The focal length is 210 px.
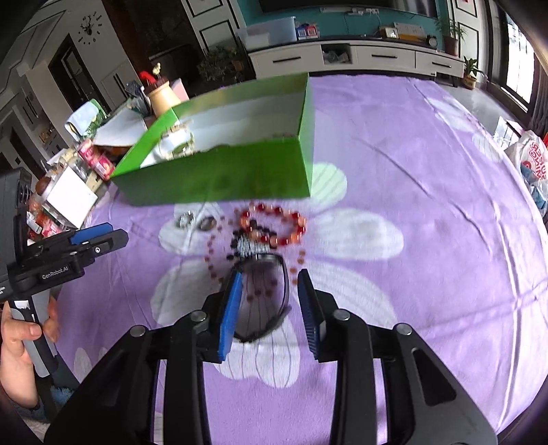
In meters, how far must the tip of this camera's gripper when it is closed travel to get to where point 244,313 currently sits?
0.057

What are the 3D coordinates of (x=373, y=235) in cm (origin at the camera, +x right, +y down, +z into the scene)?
(9.1, 1.2, 17.3)

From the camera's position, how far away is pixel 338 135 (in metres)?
0.267

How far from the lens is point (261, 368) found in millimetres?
133

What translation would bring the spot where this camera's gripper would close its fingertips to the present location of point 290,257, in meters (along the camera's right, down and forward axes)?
(0.016, -0.006, 0.054)

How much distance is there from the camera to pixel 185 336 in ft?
0.208

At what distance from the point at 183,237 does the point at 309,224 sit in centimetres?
14.3

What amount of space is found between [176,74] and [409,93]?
3527mm

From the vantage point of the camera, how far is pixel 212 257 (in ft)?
0.670

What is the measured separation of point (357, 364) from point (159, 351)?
0.070 meters

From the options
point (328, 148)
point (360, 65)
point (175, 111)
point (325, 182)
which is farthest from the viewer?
point (360, 65)

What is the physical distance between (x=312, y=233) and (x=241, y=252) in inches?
2.74

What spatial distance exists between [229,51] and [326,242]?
202.9 centimetres

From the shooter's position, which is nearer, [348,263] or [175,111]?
[348,263]

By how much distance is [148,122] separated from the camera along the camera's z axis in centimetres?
41.6

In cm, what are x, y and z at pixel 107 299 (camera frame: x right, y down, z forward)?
(-22.1, 10.3, 20.7)

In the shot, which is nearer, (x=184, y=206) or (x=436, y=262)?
(x=436, y=262)

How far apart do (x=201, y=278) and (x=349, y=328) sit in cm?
16.0

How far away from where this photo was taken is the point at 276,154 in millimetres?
173

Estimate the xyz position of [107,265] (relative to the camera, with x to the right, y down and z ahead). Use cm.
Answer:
(-24.7, 6.5, 24.2)

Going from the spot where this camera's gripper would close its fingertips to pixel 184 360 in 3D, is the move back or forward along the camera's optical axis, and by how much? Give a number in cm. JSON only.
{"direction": "back", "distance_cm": 7.7}

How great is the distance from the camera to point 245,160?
0.603ft

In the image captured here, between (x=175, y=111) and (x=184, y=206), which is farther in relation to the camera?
(x=175, y=111)

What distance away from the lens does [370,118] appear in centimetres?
27.6

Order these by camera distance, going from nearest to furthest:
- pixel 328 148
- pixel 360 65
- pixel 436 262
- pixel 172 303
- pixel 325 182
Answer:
pixel 436 262 < pixel 172 303 < pixel 325 182 < pixel 328 148 < pixel 360 65

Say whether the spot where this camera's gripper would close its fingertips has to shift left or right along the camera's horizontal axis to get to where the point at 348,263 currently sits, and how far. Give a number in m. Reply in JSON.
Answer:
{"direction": "right", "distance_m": 0.063}

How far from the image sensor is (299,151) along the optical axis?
16.5cm
